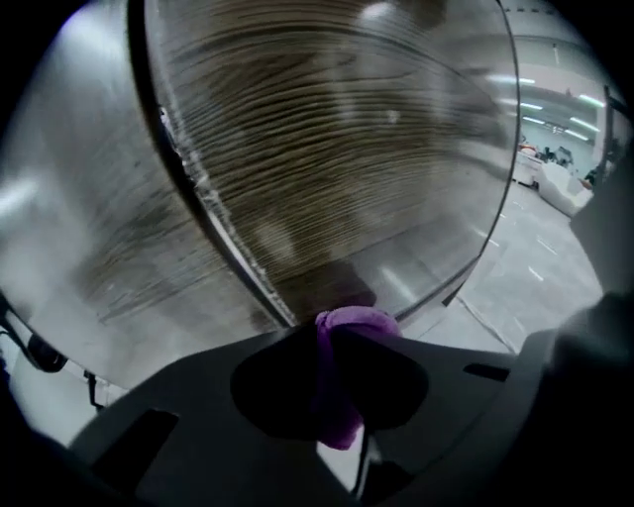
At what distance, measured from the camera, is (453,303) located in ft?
1.160

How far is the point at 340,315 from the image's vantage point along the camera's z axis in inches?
4.23

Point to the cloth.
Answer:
(339, 410)

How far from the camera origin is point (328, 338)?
10.1 cm

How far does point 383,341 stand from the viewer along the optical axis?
0.222 feet

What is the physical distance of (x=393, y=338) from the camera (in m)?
0.069
